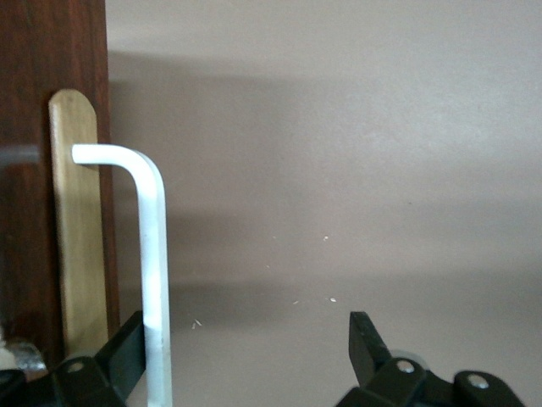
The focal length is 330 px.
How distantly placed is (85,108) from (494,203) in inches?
11.96

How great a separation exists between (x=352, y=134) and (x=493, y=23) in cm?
14.3

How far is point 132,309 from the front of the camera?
0.940ft

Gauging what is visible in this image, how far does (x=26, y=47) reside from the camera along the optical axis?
116 millimetres

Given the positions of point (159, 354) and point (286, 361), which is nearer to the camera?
point (159, 354)

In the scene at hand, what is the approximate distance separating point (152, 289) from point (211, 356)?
190 millimetres

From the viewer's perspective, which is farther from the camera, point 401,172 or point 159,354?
point 401,172

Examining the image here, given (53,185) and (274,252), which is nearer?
(53,185)

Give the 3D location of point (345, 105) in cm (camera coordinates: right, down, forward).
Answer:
(5.9, -8.4, 27.0)

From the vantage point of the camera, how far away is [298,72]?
10.56 inches

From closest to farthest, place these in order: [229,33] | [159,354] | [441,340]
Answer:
[159,354] → [229,33] → [441,340]

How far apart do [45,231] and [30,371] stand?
51 mm

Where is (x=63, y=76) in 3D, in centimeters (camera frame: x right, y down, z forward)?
(-8.3, -5.2, 12.9)

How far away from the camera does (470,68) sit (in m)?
0.27

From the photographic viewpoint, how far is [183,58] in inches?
10.55

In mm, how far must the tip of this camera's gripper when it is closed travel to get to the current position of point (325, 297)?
134

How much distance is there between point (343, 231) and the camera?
0.919ft

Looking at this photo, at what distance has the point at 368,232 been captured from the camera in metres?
0.28

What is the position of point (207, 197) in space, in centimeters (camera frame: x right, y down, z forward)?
(-5.6, -0.8, 27.8)

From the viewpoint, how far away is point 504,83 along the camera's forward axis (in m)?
0.27

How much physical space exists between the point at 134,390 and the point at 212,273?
0.13m

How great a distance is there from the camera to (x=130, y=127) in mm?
273

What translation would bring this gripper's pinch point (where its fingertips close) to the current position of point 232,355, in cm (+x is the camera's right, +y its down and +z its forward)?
(-2.6, 7.0, 12.6)

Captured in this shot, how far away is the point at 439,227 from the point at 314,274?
11.4 centimetres

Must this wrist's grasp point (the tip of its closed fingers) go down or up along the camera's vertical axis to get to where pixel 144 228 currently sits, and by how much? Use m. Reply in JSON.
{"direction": "up", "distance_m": 0.054}

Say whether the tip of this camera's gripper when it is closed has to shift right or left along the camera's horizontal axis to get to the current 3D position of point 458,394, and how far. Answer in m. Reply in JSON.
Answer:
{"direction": "right", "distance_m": 0.066}

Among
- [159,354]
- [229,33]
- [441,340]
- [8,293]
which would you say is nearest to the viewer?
[8,293]
